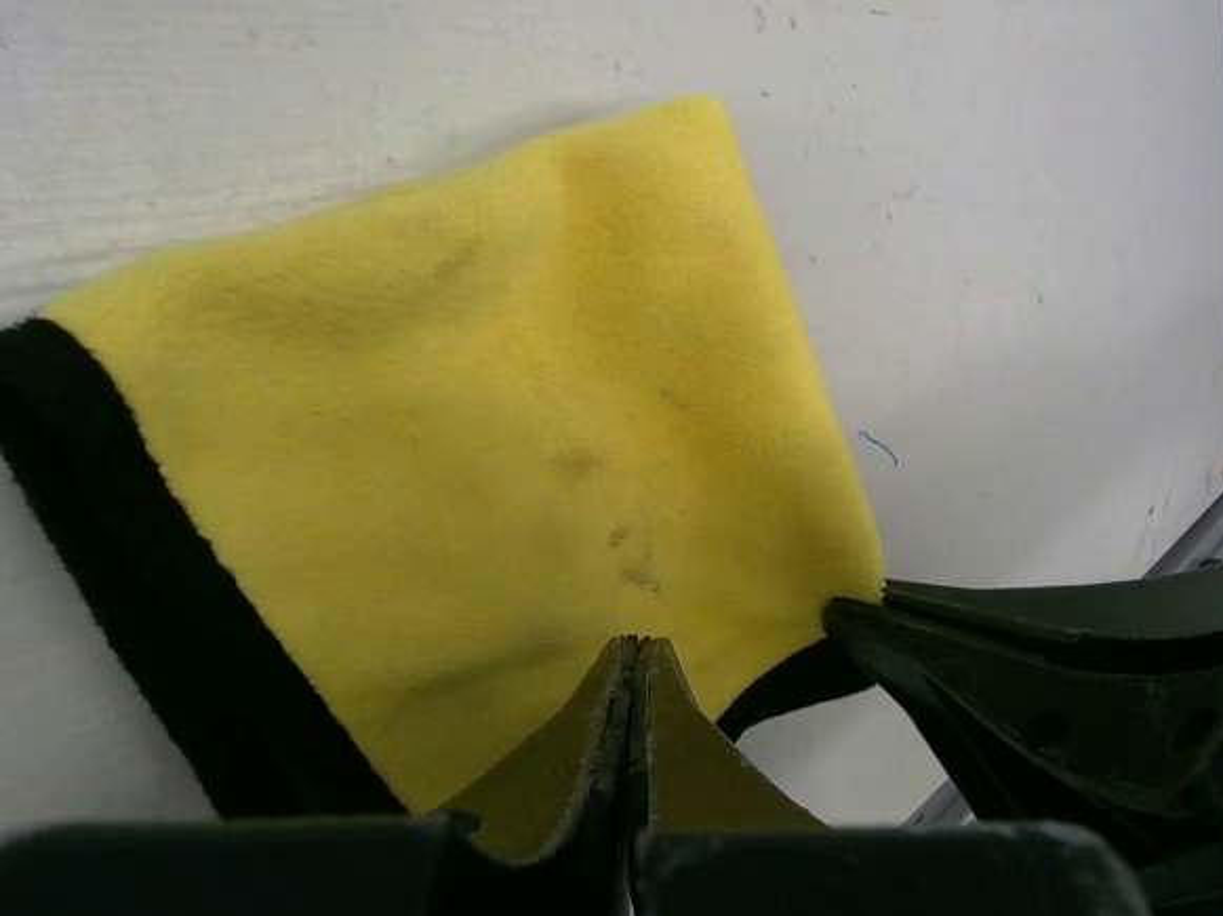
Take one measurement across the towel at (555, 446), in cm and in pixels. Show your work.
Actual size ≈ 14.8 cm
Opposite edges: (86, 597), (815, 363)
Apparent size = √((815 − 86)² + (597 − 363)²) = 766 px
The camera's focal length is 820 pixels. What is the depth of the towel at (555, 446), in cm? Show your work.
Depth = focal length × actual size / apparent size = 820 × 14.8 / 766 = 15.8 cm
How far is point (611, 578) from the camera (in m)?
0.188
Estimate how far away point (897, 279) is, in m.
0.282
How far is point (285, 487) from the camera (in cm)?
14.6
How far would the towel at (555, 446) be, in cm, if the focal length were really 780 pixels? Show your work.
Depth = focal length × actual size / apparent size = 780 × 14.8 / 766 = 15.1 cm
